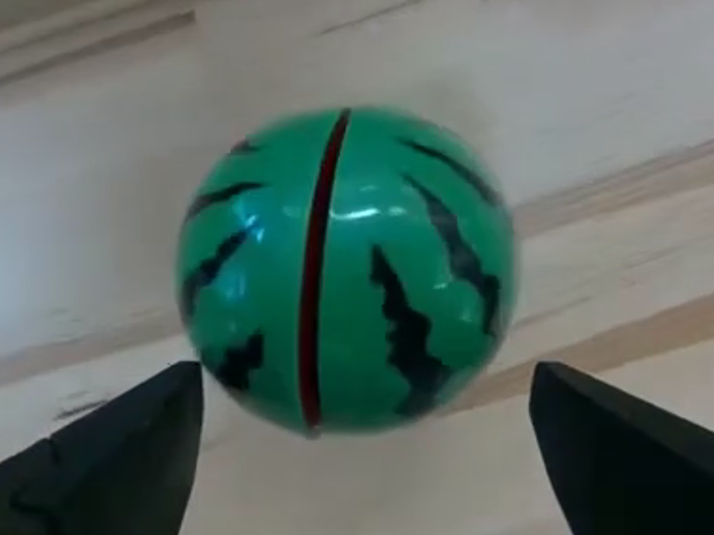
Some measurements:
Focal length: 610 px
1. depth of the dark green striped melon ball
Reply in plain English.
About 91 millimetres.
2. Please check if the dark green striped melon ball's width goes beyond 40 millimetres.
yes
